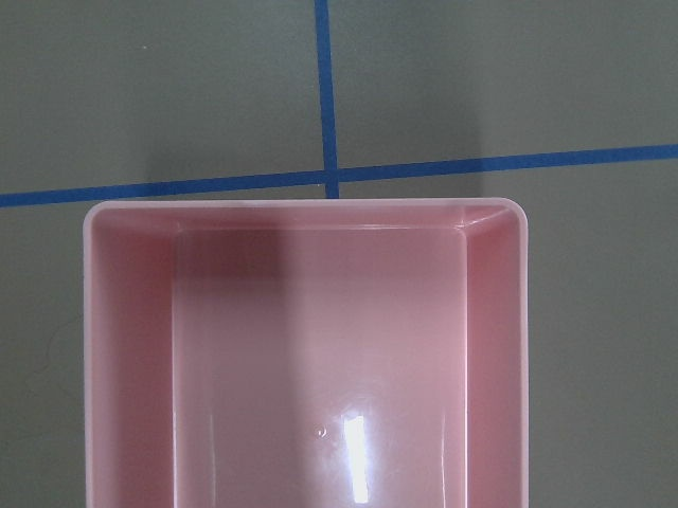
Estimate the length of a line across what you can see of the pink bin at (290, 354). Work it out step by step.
Real size ~ 24.4 cm
Opposite edges: (85, 352), (527, 352)
Apparent size = 527 - 85 = 442 px
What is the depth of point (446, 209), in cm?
27.7
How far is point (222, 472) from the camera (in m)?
0.37
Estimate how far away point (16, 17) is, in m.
0.38
